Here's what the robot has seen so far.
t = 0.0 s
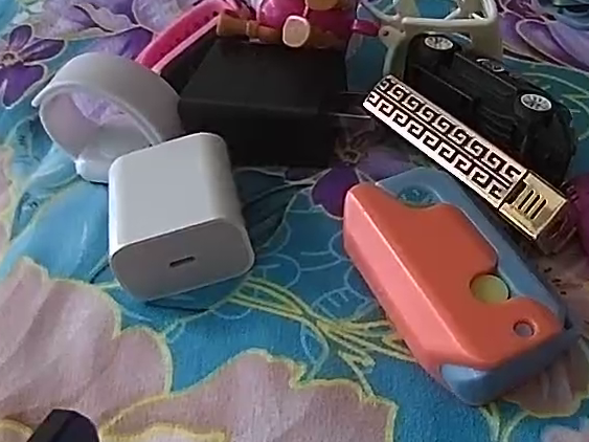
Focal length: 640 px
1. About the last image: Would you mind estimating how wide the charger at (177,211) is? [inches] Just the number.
1.6
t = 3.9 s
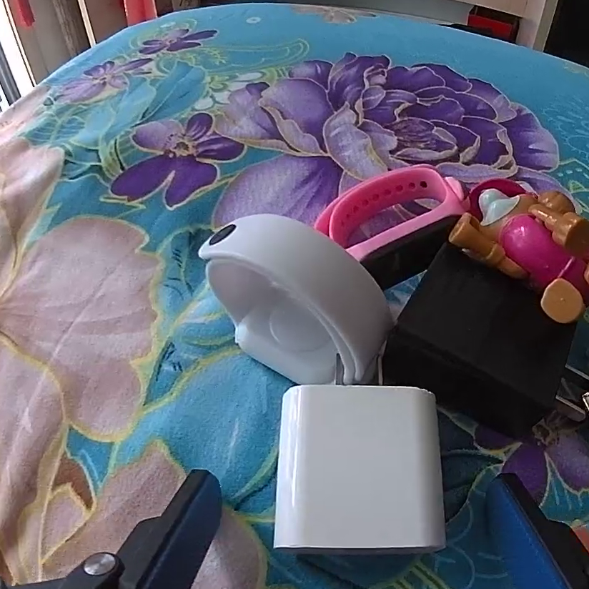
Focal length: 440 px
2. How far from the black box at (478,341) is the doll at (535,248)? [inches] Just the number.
1.3
